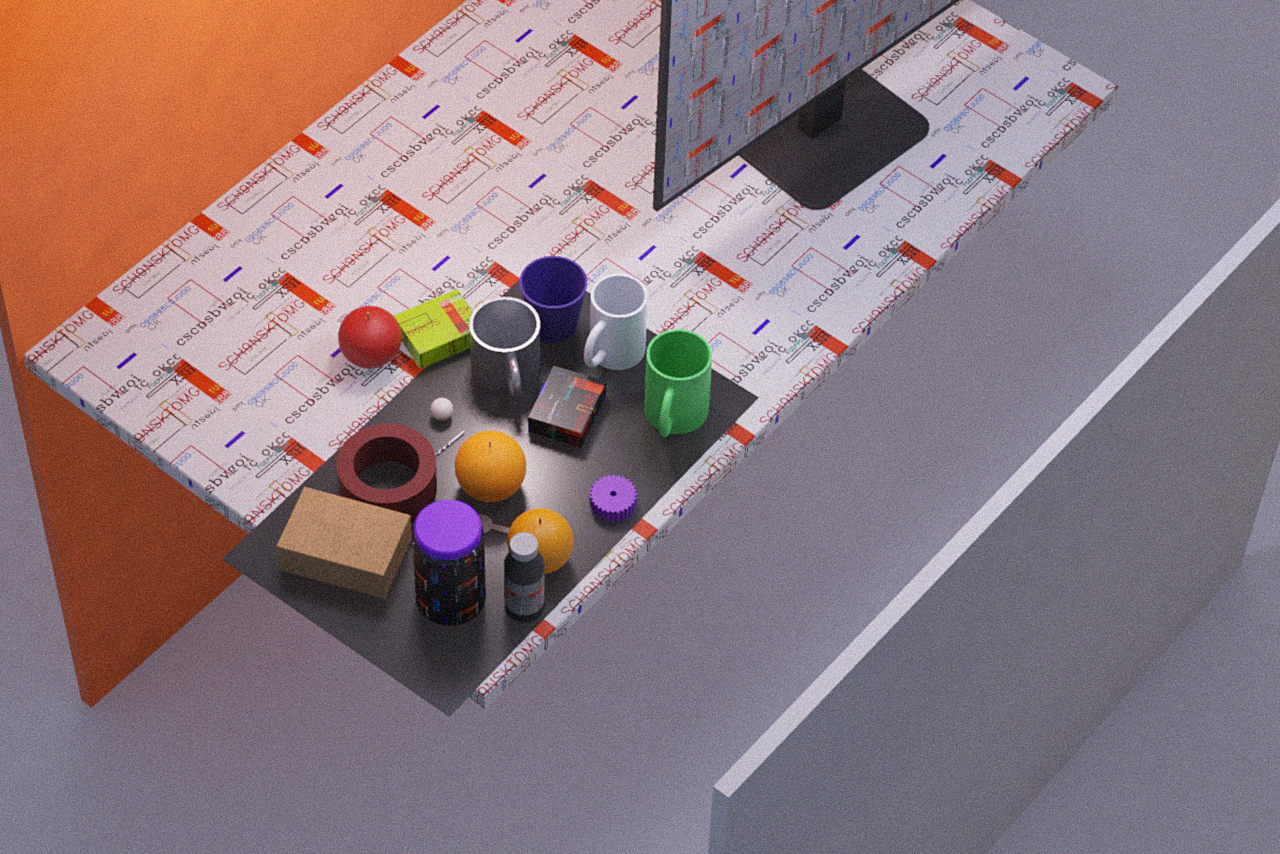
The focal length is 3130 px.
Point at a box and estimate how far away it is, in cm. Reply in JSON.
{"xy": [436, 328], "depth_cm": 373.0}
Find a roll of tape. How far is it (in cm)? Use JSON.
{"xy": [385, 450], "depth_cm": 362.7}
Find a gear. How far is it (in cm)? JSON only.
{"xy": [613, 498], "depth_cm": 359.7}
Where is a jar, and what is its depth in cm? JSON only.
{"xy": [449, 563], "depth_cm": 340.7}
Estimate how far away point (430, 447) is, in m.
3.598
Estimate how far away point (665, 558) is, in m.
4.514
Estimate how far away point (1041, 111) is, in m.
4.011
